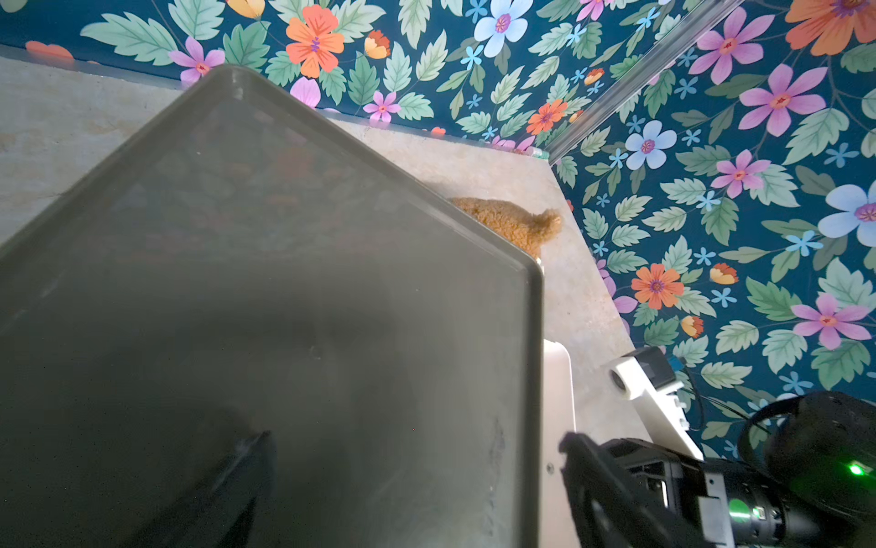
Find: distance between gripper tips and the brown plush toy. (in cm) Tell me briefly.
approx 28.3 cm
